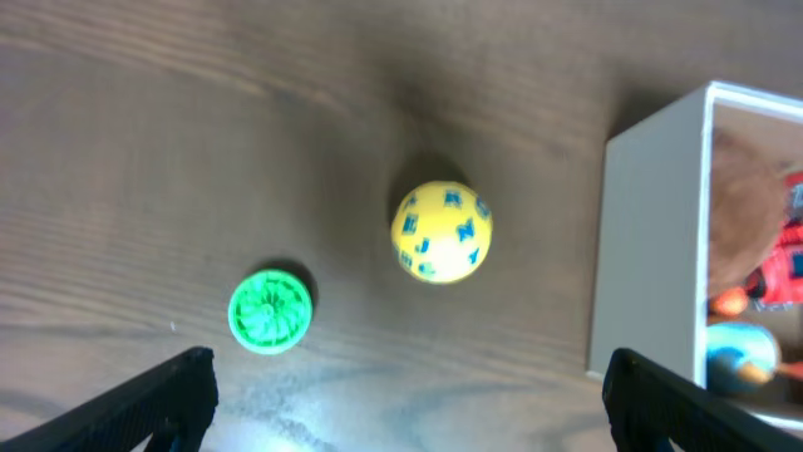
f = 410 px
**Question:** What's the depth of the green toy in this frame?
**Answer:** 26.0 centimeters

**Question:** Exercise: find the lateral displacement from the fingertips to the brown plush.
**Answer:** 21.1 centimeters right

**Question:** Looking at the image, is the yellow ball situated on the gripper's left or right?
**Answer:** right

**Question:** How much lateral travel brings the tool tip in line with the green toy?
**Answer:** 8.4 centimeters left

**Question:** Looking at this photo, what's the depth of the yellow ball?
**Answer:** 24.1 centimeters

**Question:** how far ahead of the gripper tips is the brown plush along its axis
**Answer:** 16.1 centimeters

